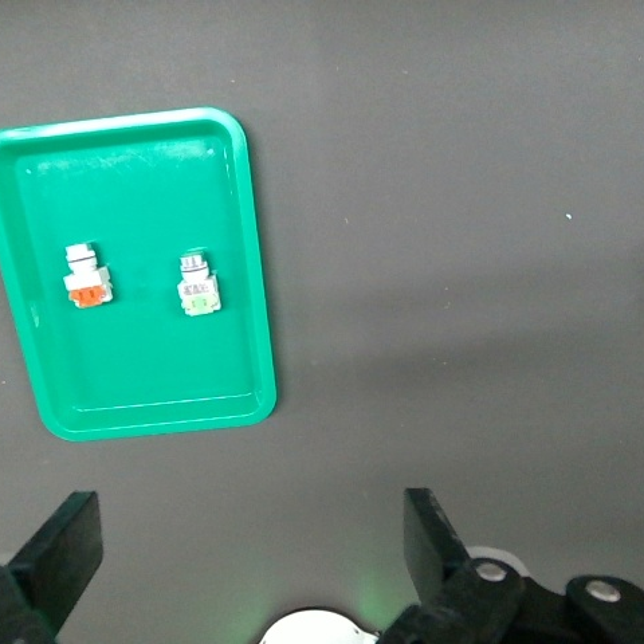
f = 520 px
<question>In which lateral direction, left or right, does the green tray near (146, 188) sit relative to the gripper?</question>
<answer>Looks like left.</answer>
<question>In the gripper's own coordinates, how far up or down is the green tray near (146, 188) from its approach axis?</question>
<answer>The gripper should go 0.172 m up.</answer>
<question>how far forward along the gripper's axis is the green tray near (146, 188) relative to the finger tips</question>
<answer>Roughly 0.384 m ahead of the tips.</answer>
